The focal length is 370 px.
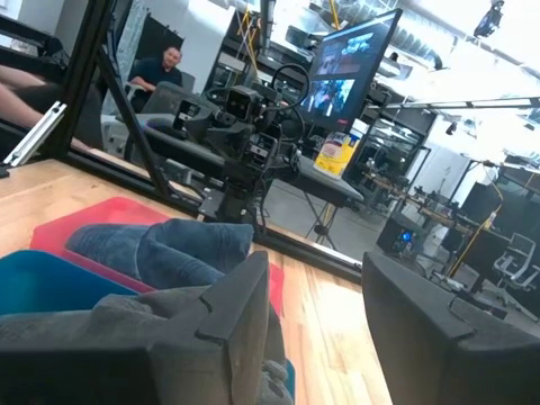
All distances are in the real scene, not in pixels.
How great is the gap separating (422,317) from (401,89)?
4995 millimetres

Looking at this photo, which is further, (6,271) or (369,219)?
(369,219)

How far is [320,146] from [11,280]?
1058 millimetres

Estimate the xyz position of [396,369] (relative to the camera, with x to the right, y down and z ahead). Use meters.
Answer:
(0.029, 0.038, 0.080)

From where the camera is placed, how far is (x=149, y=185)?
2.554ft

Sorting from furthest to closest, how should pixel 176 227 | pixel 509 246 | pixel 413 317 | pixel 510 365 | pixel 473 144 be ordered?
1. pixel 473 144
2. pixel 509 246
3. pixel 176 227
4. pixel 413 317
5. pixel 510 365

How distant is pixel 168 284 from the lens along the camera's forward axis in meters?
0.364

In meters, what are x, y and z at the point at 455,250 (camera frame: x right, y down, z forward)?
(2.033, 0.526, 3.883)

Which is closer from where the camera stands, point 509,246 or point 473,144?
point 509,246

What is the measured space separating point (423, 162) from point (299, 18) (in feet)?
7.683

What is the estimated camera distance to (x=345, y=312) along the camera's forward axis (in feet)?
2.163

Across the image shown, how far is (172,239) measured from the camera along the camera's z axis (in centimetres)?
40.0

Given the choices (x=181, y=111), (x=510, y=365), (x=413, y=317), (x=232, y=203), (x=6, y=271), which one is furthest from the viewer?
(x=232, y=203)

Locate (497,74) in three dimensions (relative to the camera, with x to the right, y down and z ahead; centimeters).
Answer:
(251.9, -140.9, 388.0)

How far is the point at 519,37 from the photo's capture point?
3293 millimetres

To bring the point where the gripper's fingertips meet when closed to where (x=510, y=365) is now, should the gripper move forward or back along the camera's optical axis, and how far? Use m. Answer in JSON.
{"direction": "back", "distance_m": 0.062}

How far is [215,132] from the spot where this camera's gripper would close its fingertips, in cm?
46.1

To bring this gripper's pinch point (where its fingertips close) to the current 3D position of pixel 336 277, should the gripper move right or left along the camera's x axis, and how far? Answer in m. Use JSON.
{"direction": "right", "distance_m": 0.136}

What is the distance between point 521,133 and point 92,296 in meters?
5.028

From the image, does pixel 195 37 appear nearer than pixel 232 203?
No

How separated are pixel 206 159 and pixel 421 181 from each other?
4.030 m

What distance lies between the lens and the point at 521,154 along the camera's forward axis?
4136 millimetres

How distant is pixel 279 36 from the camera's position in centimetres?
454.3

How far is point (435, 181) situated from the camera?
14.596 feet

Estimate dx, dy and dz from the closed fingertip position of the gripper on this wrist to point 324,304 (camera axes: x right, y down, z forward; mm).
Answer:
(84, 165, 544)

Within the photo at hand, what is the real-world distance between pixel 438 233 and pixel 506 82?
182.6 centimetres

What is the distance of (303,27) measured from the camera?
174.96 inches
